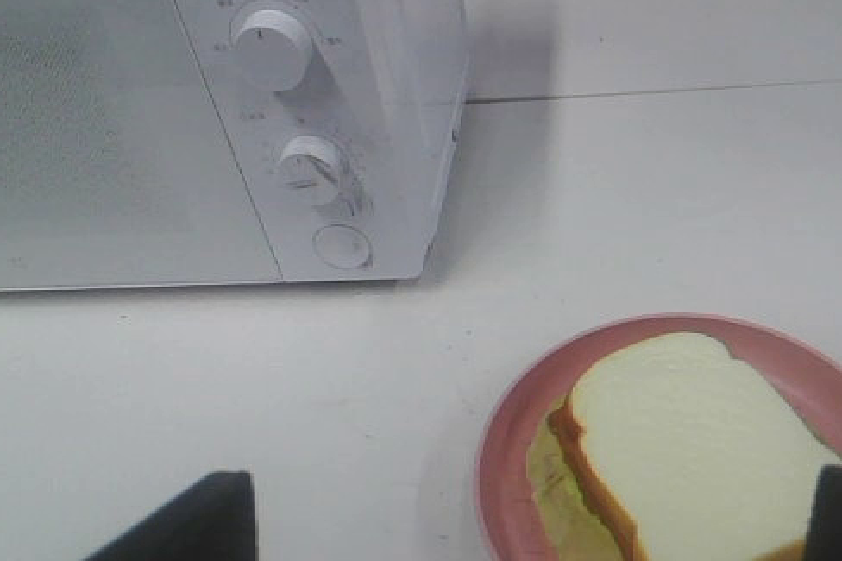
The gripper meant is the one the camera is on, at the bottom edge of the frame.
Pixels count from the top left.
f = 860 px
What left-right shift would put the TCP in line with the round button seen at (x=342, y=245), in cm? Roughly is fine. Best guess: 11 cm to the left.
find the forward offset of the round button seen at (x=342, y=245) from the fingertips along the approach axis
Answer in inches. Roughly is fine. Approx. 17 in.
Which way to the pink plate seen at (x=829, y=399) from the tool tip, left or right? Right, I think.
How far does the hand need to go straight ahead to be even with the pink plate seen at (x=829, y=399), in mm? 306 mm more.
